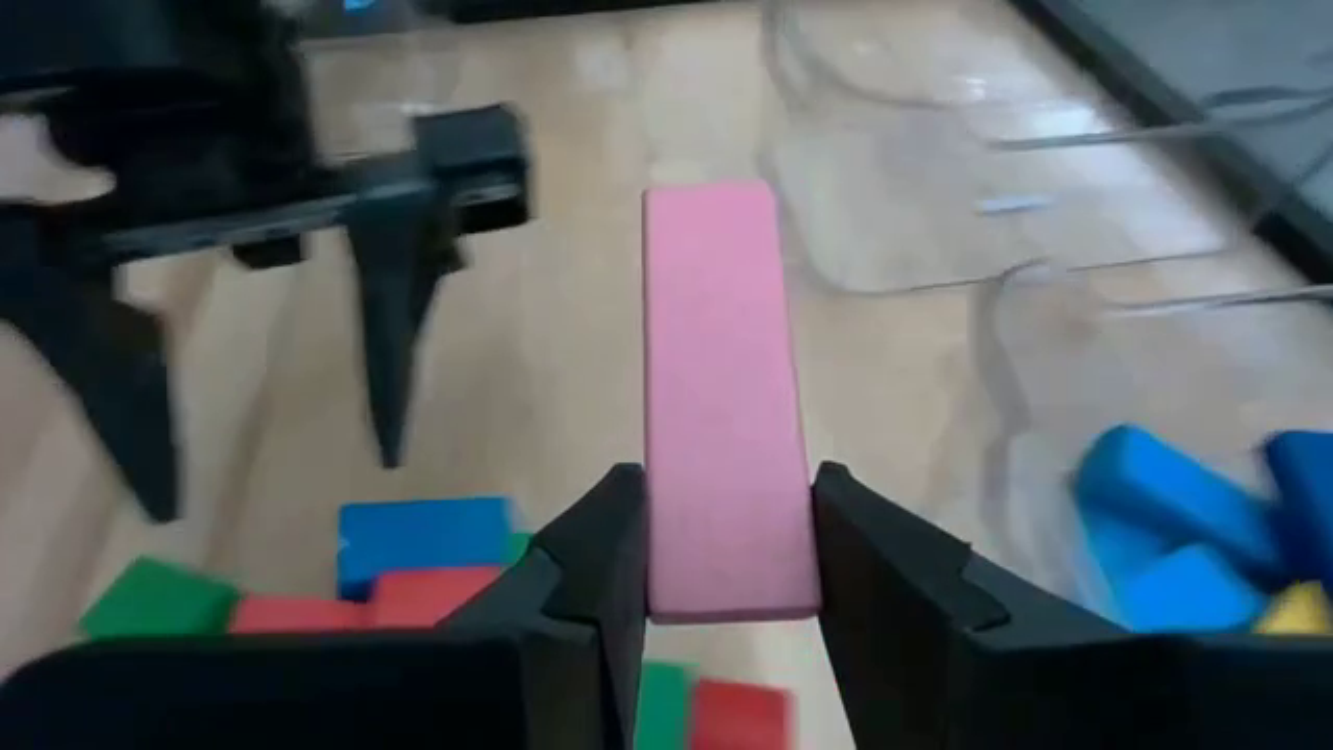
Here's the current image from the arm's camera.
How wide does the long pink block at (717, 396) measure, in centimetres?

2.4 cm or so.

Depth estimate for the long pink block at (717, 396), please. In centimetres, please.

Its depth is about 10.7 cm.

